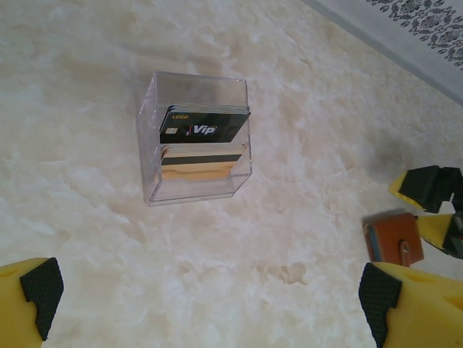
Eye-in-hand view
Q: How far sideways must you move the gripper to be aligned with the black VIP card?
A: Should be 2.6cm to the left.
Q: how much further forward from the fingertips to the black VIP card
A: Close to 21.3cm.
